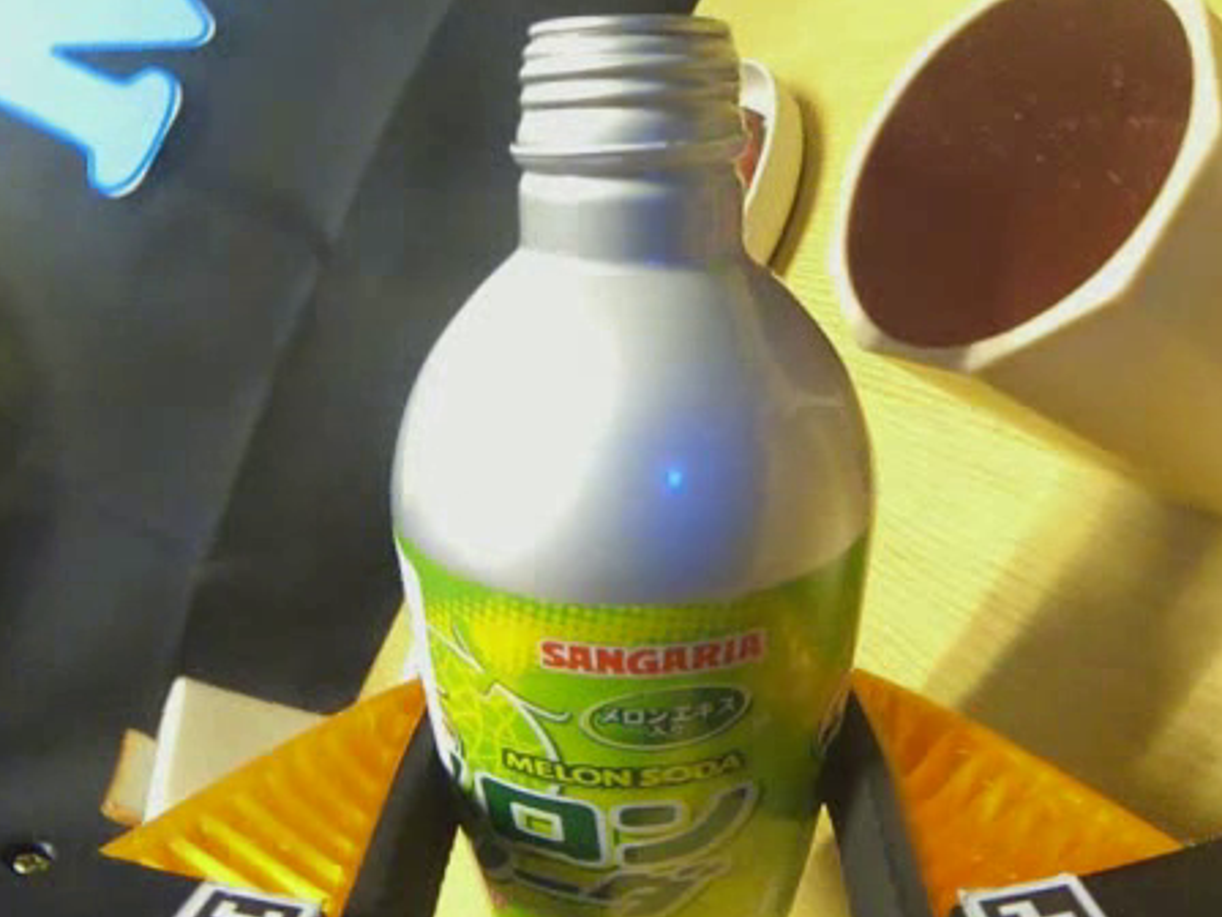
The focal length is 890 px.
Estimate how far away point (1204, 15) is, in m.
0.12
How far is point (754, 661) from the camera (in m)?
0.10
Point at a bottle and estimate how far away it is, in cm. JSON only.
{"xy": [631, 517], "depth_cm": 8.9}
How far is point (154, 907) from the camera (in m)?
0.06
